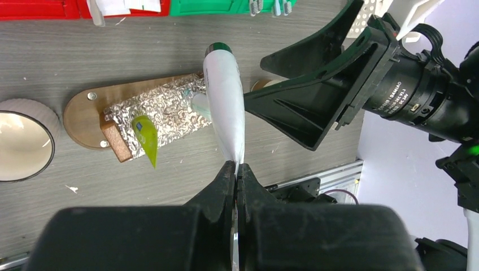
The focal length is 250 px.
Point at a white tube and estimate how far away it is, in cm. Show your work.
Pixel: (220, 66)
Endpoints: (210, 109), (243, 104)
Apparent size = sqrt((243 - 210)^2 + (109 - 104)^2) = 33 px
Physical size: about 2.3 cm
Depth = focal length * physical size / apparent size = 250 * 2.3 / 33 = 17.4 cm
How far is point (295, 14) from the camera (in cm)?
53.1
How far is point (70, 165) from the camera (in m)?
0.406
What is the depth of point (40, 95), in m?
0.358
